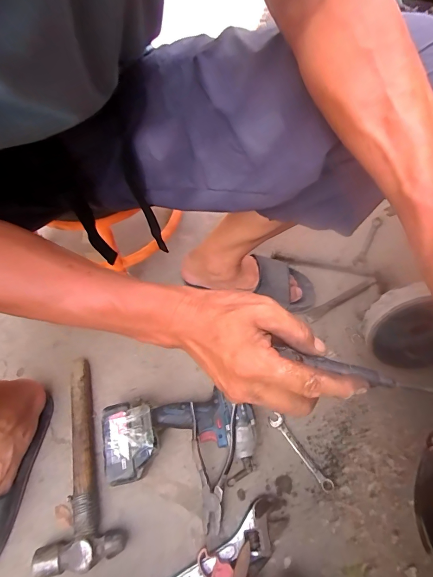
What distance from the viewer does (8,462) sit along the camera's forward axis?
1.633 feet

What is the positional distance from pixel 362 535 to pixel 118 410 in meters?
0.423

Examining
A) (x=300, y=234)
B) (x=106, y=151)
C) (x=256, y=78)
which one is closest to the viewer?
(x=256, y=78)

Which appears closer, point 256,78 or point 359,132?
point 359,132

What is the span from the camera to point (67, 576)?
488mm

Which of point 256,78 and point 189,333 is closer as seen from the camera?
point 189,333

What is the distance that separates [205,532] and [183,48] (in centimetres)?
68.2

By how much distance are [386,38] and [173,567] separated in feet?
2.264

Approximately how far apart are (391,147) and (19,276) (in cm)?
32.6

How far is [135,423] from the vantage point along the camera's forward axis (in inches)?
20.69

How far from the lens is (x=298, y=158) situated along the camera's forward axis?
37.5cm

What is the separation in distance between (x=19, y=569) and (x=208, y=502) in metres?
0.293

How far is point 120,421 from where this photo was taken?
52.2 centimetres

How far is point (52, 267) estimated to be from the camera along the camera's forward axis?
0.277 meters

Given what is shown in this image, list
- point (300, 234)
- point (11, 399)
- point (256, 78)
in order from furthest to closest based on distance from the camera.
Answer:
point (300, 234)
point (11, 399)
point (256, 78)

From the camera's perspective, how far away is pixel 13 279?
26.9 cm

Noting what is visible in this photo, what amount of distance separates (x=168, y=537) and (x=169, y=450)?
0.400ft

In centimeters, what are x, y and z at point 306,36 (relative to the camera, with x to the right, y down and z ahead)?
(7.8, -21.7, 28.6)

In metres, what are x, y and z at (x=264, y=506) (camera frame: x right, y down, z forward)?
(0.076, 0.343, 0.524)

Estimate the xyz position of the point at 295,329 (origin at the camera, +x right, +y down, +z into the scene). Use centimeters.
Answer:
(6.4, 3.4, 27.1)

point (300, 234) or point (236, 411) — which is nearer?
point (236, 411)

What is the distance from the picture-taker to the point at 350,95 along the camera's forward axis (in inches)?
11.08

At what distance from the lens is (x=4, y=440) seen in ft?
1.584
